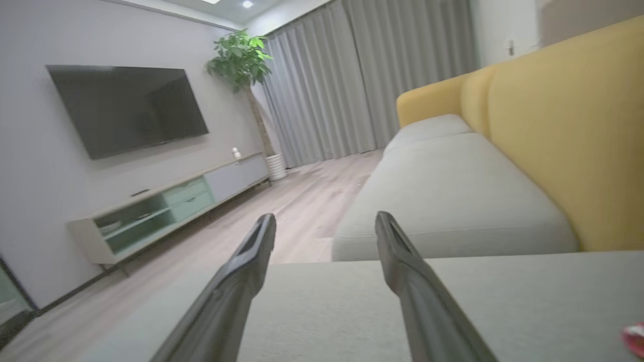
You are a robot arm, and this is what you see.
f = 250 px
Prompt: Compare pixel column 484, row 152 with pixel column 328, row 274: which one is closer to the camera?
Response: pixel column 328, row 274

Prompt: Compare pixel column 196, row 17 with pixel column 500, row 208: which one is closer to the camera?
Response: pixel column 500, row 208

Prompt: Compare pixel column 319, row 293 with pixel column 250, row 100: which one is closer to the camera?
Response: pixel column 319, row 293

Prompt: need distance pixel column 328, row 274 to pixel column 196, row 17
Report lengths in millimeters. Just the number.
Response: 3841

